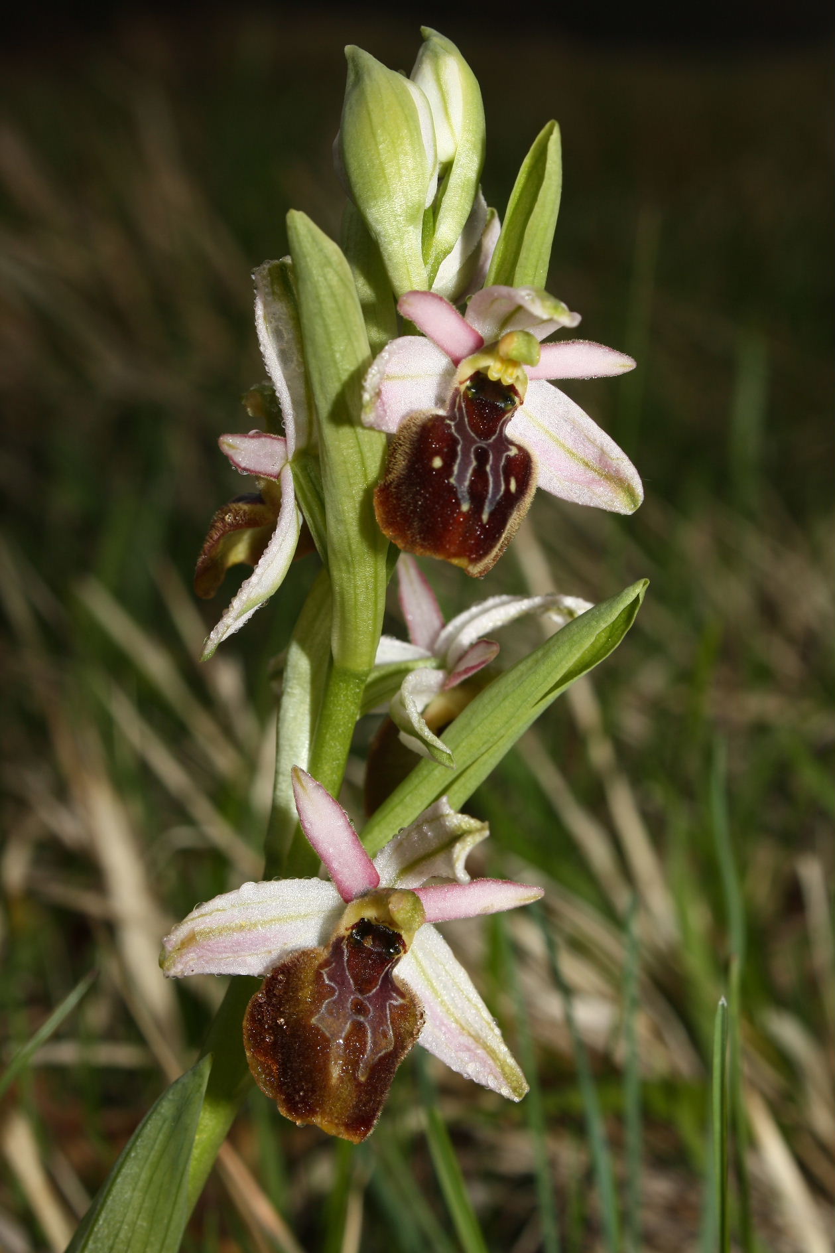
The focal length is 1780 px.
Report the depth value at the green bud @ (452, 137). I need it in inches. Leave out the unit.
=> 4.4
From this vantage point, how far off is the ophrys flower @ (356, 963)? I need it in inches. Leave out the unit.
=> 4.2
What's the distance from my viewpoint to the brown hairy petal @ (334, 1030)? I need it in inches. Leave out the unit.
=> 4.1
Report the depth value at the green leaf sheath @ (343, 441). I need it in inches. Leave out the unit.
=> 4.2
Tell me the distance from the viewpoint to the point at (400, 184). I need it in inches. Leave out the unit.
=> 4.2
